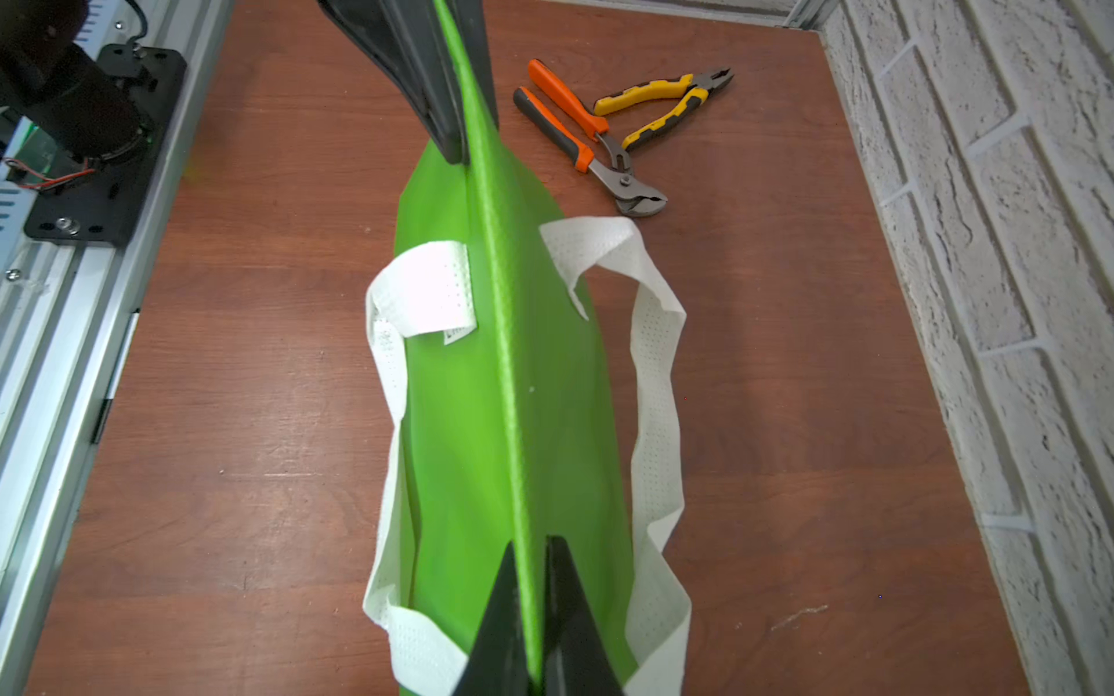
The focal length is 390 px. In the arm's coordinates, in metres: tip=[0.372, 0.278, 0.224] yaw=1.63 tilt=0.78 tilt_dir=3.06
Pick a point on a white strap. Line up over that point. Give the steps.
White strap: at (419, 296)
Going straight down, the gripper lands at: (501, 503)
Error right in the picture ≈ -0.036 m
Error up in the picture ≈ 0.067 m
Picture right, in the arm's axes = (cos(yaw), sin(yaw)) = (cos(1.63), sin(1.63)) = (-0.059, 0.998)
Picture up, in the arm's axes = (-sin(yaw), cos(yaw)) = (-0.998, -0.059)
Move = error right * picture right + error up * picture up = -0.036 * (-0.059, 0.998) + 0.067 * (-0.998, -0.059) = (-0.065, -0.040) m
Goal = tip + move = (0.372, 0.278) + (-0.065, -0.040) = (0.307, 0.238) m
Length of the move = sqrt((-0.065)^2 + (-0.040)^2) = 0.076 m
Lined up already (within 0.02 m)? 0.076 >= 0.02, so no
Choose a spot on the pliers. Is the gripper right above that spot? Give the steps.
Pliers: at (640, 199)
Going straight down, the gripper lands at: (501, 503)
Error right in the picture ≈ 0.124 m
Error up in the picture ≈ 0.257 m
Picture right, in the arm's axes = (cos(yaw), sin(yaw)) = (cos(1.63), sin(1.63)) = (-0.059, 0.998)
Picture up, in the arm's axes = (-sin(yaw), cos(yaw)) = (-0.998, -0.059)
Move = error right * picture right + error up * picture up = 0.124 * (-0.059, 0.998) + 0.257 * (-0.998, -0.059) = (-0.264, 0.109) m
Goal = tip + move = (0.372, 0.278) + (-0.264, 0.109) = (0.108, 0.387) m
Length of the move = sqrt((-0.264)^2 + 0.109^2) = 0.286 m
Lined up (within 0.02 m)? 0.286 >= 0.02, so no
